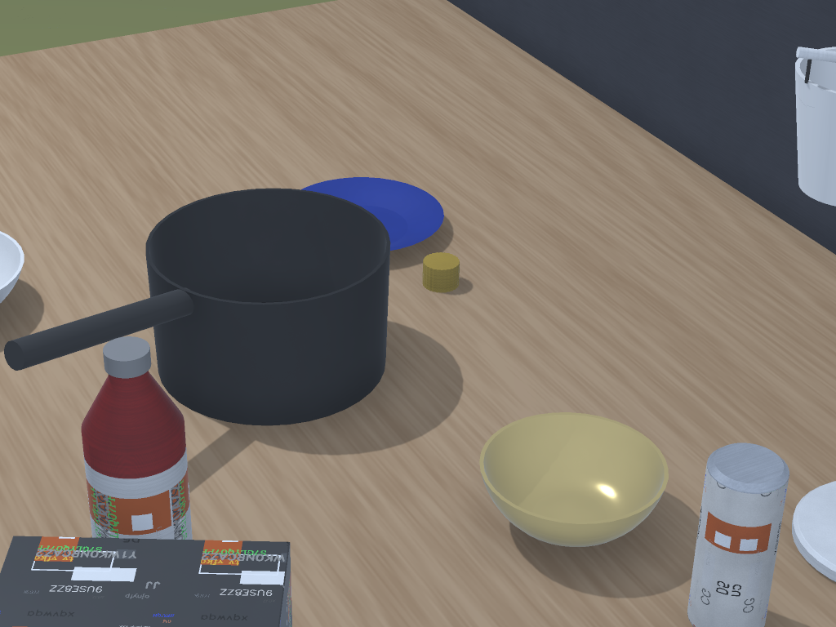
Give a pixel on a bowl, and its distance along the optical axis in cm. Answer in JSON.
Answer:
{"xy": [573, 477], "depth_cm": 126.9}

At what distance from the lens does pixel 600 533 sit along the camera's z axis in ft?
3.825

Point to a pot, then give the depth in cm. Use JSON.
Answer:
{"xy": [253, 340], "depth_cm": 129.2}

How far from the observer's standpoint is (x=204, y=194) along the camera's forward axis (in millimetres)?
1686

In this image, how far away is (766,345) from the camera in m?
1.455

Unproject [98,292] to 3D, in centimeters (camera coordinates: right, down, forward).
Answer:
(-29.2, -1.9, 151.4)

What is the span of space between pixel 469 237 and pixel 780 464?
0.597 metres

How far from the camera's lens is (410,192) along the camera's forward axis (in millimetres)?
1665

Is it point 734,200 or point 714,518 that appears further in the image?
point 734,200

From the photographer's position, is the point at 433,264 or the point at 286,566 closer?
the point at 286,566

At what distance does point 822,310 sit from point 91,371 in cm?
65.5

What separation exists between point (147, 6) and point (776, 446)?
3115 mm

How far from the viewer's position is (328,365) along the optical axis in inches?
52.07

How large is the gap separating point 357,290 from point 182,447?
260mm

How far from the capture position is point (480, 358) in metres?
1.428

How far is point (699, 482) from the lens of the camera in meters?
1.281

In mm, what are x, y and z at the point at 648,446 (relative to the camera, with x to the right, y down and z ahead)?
(172, 100, 1240)

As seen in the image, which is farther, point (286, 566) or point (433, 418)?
point (433, 418)

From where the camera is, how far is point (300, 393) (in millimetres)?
1325
